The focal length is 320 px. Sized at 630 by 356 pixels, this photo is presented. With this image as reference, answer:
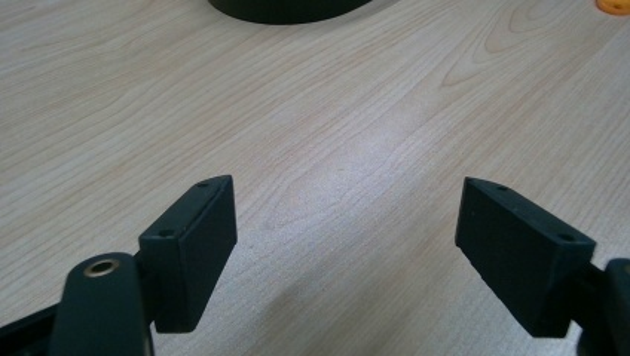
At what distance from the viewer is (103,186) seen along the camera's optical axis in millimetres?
154

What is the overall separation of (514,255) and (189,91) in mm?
182

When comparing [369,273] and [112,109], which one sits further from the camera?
[112,109]

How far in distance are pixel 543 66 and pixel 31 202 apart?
282 mm

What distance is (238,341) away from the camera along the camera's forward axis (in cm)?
11.4

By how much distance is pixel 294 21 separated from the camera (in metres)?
0.224

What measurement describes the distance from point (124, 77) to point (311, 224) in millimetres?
157

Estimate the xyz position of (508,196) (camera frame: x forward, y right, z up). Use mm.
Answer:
(83, 50, -5)

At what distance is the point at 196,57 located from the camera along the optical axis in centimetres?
20.9

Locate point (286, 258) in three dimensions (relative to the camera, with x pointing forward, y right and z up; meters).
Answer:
(0.130, -0.012, -0.033)

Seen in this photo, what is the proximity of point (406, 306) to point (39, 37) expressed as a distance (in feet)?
0.973

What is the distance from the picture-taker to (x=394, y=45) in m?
0.208

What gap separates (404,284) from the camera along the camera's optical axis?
0.123m

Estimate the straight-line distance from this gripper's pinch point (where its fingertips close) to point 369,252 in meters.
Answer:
0.031

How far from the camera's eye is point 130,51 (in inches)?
8.50

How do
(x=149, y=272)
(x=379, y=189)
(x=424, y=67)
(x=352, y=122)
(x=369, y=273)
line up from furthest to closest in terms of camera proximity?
(x=424, y=67) > (x=352, y=122) > (x=379, y=189) > (x=369, y=273) > (x=149, y=272)

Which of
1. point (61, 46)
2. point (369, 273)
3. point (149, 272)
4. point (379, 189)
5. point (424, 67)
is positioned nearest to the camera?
point (149, 272)

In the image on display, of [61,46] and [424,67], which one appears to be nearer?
[424,67]

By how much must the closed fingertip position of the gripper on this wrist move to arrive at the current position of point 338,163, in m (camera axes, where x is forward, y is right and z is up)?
(0.042, 0.001, 0.014)

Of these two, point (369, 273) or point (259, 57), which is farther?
point (259, 57)

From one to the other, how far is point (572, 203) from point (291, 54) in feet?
0.558

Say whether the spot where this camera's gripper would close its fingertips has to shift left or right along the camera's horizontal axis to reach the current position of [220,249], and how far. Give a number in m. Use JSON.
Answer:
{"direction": "left", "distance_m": 0.035}

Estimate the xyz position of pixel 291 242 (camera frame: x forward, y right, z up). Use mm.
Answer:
(134, -10, -27)

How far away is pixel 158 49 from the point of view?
21.5cm

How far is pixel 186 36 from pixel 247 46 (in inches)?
1.84

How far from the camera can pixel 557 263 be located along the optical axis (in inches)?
2.53

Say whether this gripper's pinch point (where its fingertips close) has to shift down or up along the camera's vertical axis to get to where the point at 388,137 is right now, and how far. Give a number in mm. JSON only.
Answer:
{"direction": "up", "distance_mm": 28}
